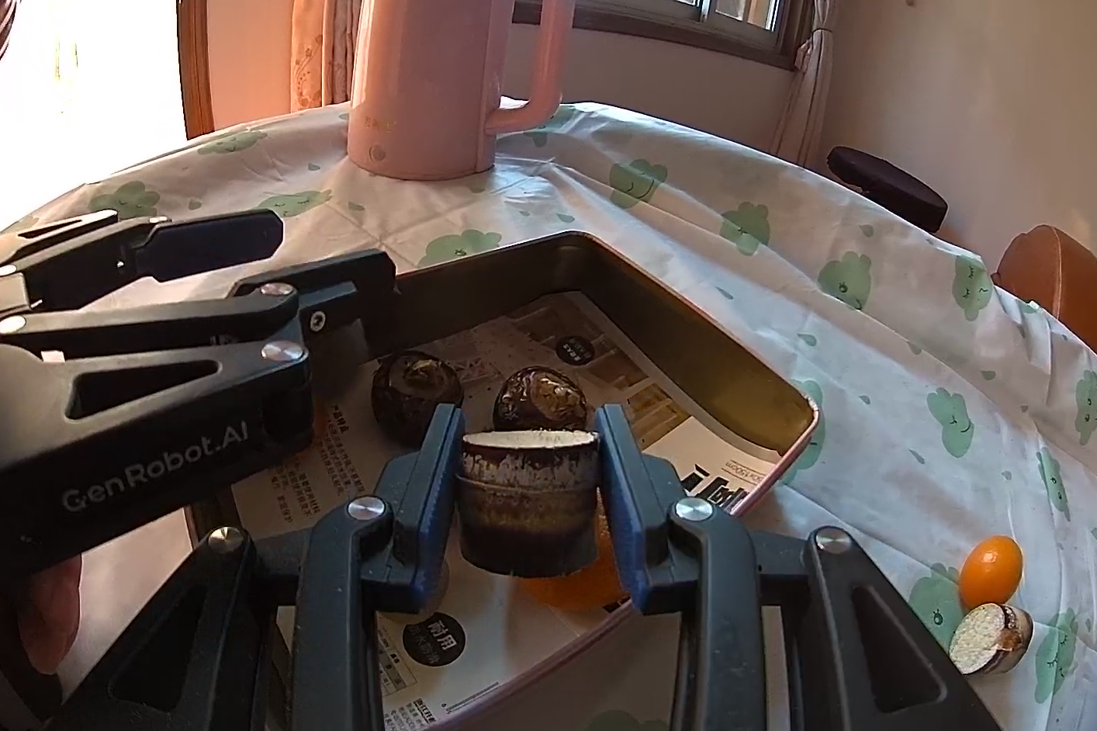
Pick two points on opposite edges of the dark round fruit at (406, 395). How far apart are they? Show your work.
Real size ~ 3.4 cm
Opposite edges: (379, 423), (442, 361)
Size in pixels = sqrt((442 - 379)**2 + (423 - 361)**2) = 88 px
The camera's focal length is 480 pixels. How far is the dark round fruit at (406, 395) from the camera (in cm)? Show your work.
Depth = focal length * real size / size in pixels = 480 * 3.4 / 88 = 18.5 cm
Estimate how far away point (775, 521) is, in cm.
15.7
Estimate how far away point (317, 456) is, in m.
0.16
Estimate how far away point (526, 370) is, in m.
0.19
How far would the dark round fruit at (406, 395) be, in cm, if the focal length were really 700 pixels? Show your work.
Depth = focal length * real size / size in pixels = 700 * 3.4 / 88 = 27.0 cm
